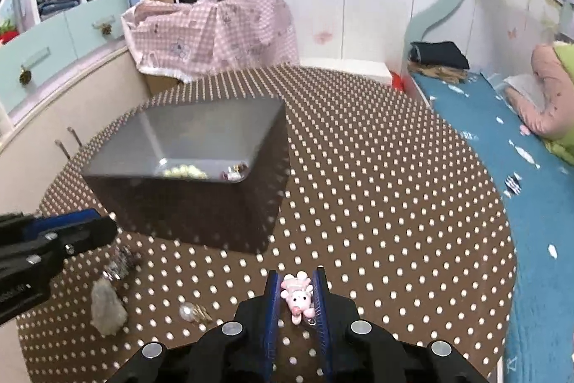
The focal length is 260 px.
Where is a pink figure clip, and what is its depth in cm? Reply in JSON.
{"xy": [297, 289], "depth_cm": 12.6}
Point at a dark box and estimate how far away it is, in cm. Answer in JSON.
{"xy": [178, 166], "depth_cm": 24.3}
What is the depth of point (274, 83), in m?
0.362
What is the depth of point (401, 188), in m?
0.208
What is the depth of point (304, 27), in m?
1.266
